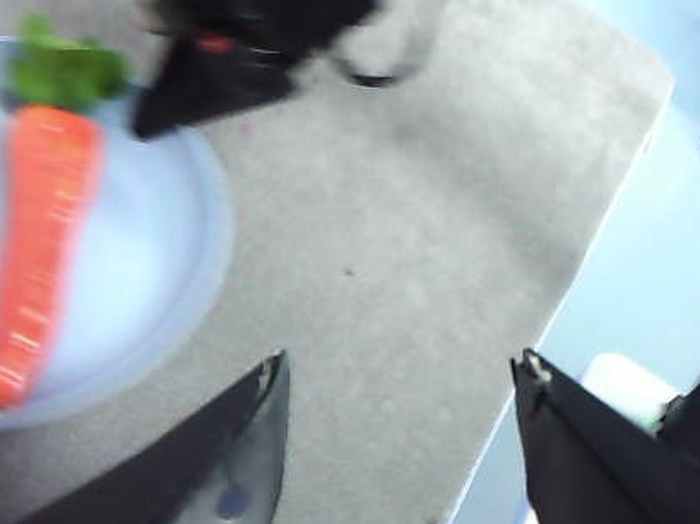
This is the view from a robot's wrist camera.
Question: What is the separation between the fingertips and the blue plate located at (178, 218)?
Answer: approx. 0.342 m

Question: In which lateral direction, left or right, does the orange-red carrot located at (38, 237) sit relative to the gripper?
Answer: left

Question: how far forward along the gripper's pointing direction is the orange-red carrot located at (38, 237) relative to the finger tips
Answer: approx. 0.252 m

